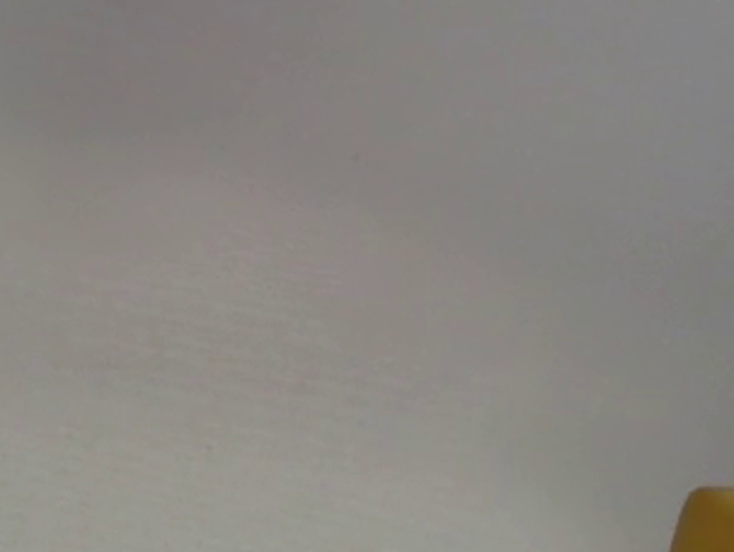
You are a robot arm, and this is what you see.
<question>Range to pixel (x=262, y=190)?
a: 24.0 centimetres
b: 13.6 centimetres</question>
<answer>a</answer>
<question>Range to pixel (x=575, y=357)?
a: 37.8 centimetres
b: 26.8 centimetres</question>
<answer>b</answer>
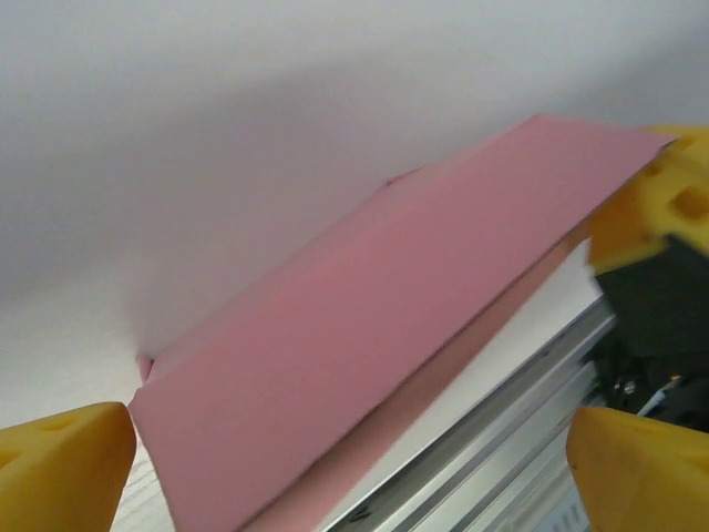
<question>Range to pixel (x=377, y=124)?
a: 40.1 centimetres
b: 23.1 centimetres</question>
<answer>b</answer>
<question>Range to pixel (x=442, y=115)?
a: 5.2 centimetres
b: 8.8 centimetres
c: 25.3 centimetres
d: 14.9 centimetres</question>
<answer>c</answer>
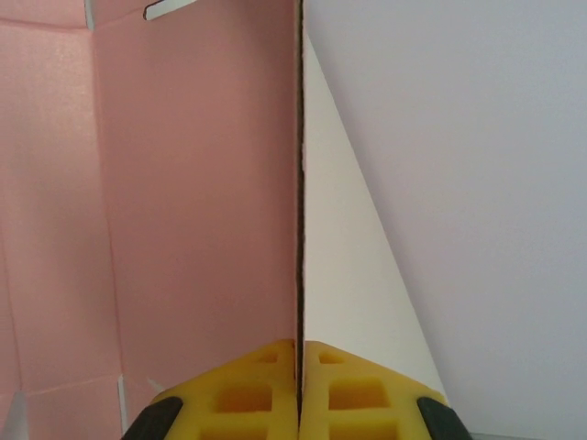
<question>Range to pixel (x=536, y=408)?
a: 56.7 centimetres
b: 116.4 centimetres</question>
<answer>a</answer>
<question>Range to pixel (x=502, y=358)?
a: 113.4 centimetres
b: 28.8 centimetres
c: 57.2 centimetres
d: 14.6 centimetres</question>
<answer>c</answer>
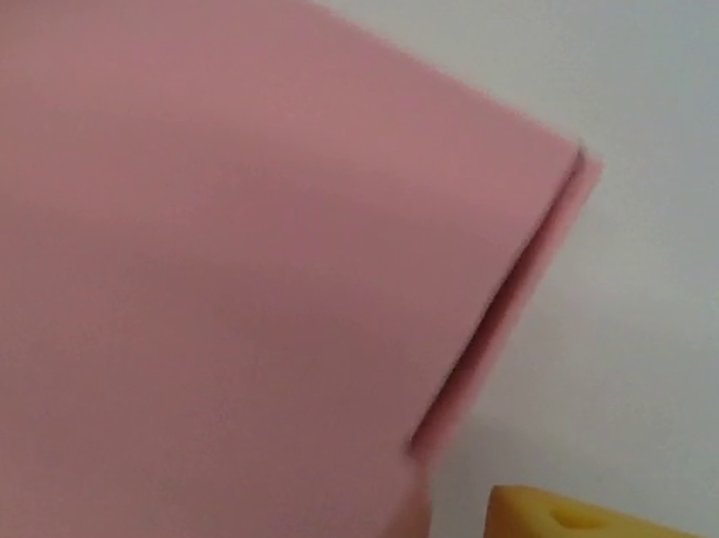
<question>Range to pixel (x=595, y=134)?
a: 77.0 centimetres
b: 22.4 centimetres
c: 51.0 centimetres
d: 33.8 centimetres</question>
<answer>b</answer>
<question>Range to pixel (x=678, y=491)?
a: 15.6 centimetres
b: 10.8 centimetres</question>
<answer>a</answer>
